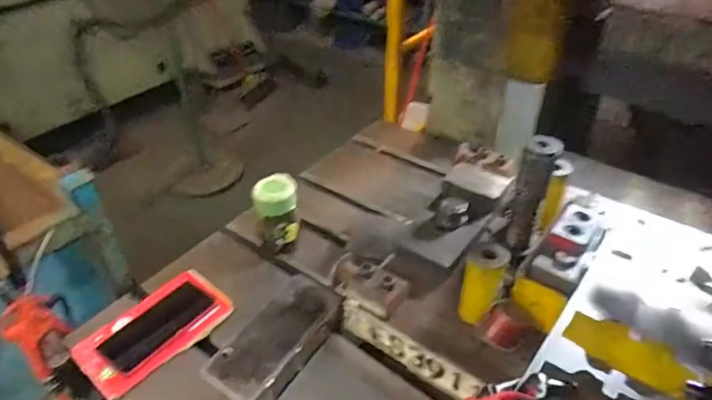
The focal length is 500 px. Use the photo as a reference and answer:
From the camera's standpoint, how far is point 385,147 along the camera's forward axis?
3.684 ft

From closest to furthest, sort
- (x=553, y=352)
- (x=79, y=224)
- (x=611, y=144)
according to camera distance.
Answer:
1. (x=553, y=352)
2. (x=79, y=224)
3. (x=611, y=144)

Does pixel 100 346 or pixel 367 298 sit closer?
pixel 367 298

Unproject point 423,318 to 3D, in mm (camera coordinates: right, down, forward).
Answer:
(79, 138, 578)

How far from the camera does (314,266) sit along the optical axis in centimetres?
86.9

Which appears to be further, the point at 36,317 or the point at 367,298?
the point at 36,317

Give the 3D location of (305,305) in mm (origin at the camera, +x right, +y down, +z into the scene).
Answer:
(-60, 124, 583)

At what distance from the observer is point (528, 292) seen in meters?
0.541

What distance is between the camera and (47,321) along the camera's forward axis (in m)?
0.713

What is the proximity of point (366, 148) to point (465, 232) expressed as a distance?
0.482 meters

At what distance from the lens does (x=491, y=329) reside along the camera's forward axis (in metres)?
0.544

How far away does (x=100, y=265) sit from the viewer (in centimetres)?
106.0

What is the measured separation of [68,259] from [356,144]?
63.2 cm

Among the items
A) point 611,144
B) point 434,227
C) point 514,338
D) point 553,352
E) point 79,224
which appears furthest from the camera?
point 611,144

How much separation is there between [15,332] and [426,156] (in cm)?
80.9

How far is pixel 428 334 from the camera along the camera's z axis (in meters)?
0.553

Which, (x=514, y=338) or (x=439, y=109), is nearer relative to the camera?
(x=514, y=338)

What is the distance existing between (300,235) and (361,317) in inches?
11.90

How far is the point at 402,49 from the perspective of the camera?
1.377 metres

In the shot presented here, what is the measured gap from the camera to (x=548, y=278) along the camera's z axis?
514mm

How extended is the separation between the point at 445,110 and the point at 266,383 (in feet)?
2.511

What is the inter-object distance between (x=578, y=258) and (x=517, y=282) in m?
0.068

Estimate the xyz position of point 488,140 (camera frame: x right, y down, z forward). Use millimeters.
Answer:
(287, -129, 1072)
